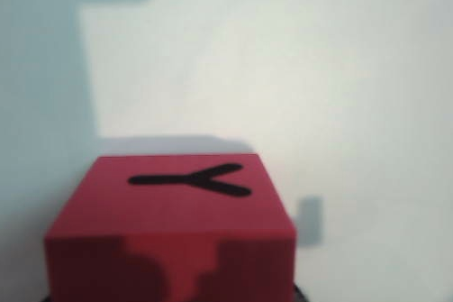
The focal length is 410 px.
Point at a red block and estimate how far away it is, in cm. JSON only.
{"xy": [171, 247], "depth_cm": 8.0}
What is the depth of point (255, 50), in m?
0.126
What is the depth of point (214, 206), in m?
0.092
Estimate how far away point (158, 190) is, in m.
0.102
